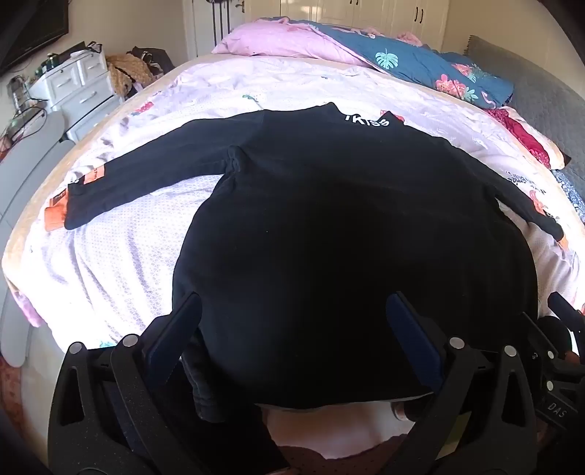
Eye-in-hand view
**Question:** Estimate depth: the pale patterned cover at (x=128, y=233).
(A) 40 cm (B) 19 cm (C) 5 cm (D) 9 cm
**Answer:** (B) 19 cm

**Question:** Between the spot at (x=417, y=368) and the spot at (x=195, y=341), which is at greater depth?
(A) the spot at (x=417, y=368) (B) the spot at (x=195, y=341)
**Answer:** (B) the spot at (x=195, y=341)

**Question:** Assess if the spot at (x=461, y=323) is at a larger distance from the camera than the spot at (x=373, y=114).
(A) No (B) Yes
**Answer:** (A) No

